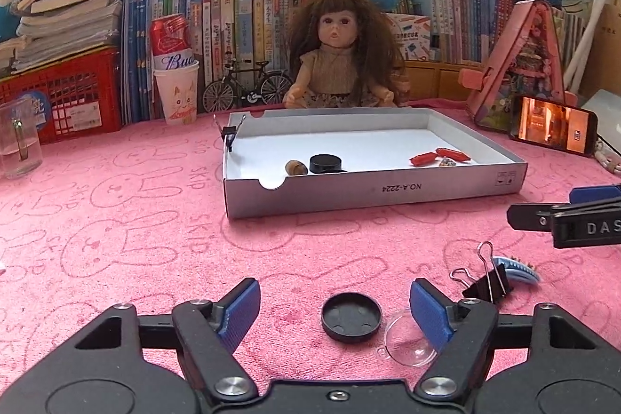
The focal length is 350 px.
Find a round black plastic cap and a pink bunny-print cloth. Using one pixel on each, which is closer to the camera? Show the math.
Round black plastic cap: at (351, 317), depth ≈ 18.7 cm
Pink bunny-print cloth: at (106, 233), depth ≈ 24.7 cm
Comparison: 18.7 < 24.7
Answer: round black plastic cap
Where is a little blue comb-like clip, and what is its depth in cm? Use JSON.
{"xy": [522, 273], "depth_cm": 21.3}
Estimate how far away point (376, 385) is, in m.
0.06
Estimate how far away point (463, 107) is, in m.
0.69
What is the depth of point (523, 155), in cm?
46.5
